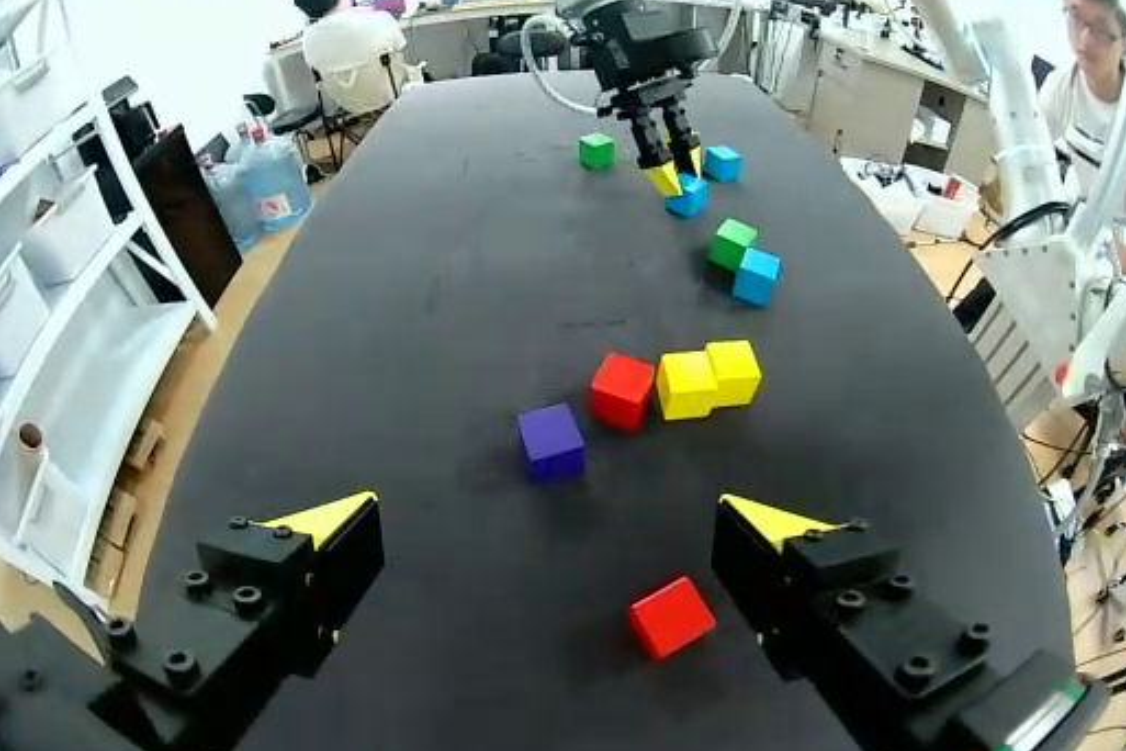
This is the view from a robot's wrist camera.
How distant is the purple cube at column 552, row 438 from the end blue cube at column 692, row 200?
The distance from the end blue cube at column 692, row 200 to the purple cube at column 552, row 438 is 28.7cm.
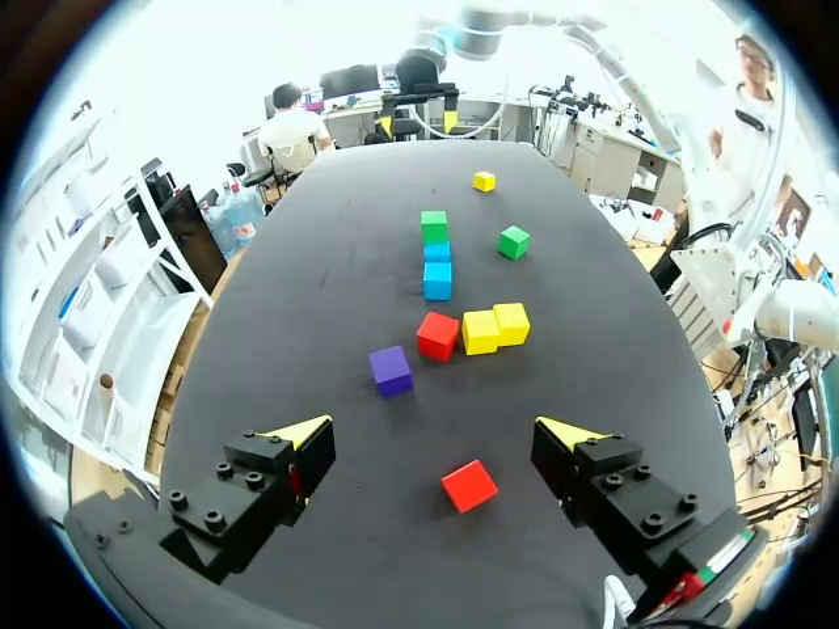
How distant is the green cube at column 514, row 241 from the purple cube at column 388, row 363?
The distance from the purple cube at column 388, row 363 to the green cube at column 514, row 241 is 22.5cm.
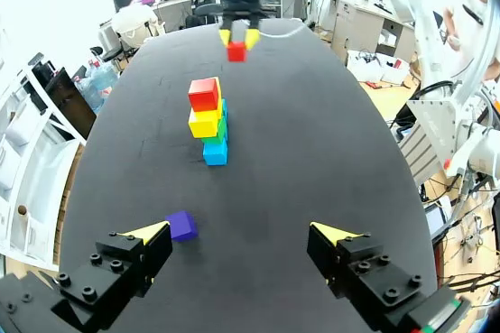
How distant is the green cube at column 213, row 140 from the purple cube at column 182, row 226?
The distance from the purple cube at column 182, row 226 to the green cube at column 213, row 140 is 12.2cm.
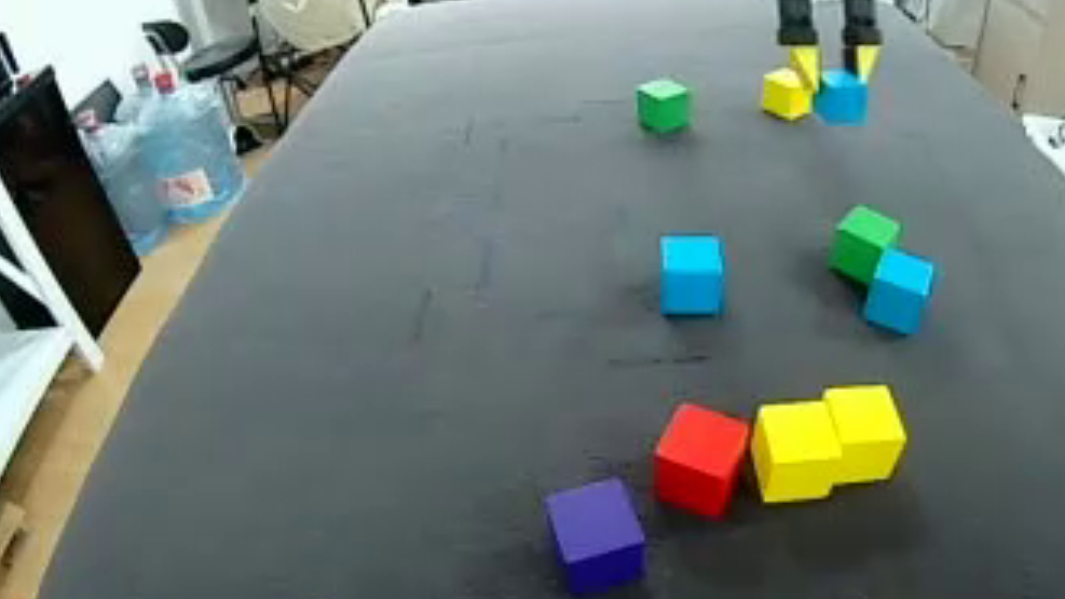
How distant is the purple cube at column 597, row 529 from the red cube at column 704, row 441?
The distance from the red cube at column 704, row 441 to the purple cube at column 597, row 529 is 5.8cm.
